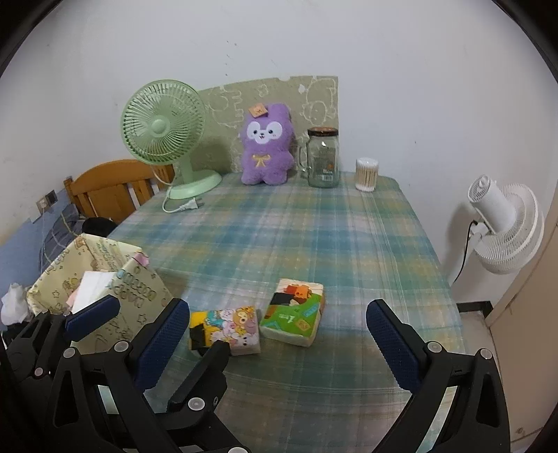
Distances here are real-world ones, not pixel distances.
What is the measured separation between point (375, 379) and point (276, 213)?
334mm

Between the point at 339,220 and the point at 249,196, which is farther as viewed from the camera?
the point at 249,196

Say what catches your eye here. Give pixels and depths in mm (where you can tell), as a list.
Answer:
- green tissue pack [293, 312]: 211 mm
- white fan [502, 223]

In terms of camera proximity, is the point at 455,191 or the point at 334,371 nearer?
the point at 334,371

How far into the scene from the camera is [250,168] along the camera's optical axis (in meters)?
0.516

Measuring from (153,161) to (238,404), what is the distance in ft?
1.728

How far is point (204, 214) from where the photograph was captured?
44.8 cm

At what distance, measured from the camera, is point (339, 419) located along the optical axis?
13.6 centimetres

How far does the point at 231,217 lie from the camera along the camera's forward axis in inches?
16.75

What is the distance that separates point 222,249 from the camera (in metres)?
0.345

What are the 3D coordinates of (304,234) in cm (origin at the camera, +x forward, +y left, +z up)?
(36.0, -4.5, 0.9)

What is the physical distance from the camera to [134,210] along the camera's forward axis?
829mm

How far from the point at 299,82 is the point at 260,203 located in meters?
0.346

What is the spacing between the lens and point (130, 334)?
177mm

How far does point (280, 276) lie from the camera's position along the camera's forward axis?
287 mm

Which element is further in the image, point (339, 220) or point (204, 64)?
point (204, 64)

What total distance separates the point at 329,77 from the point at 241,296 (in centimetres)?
54.5

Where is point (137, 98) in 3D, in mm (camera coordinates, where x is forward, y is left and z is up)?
(329, 317, 321)
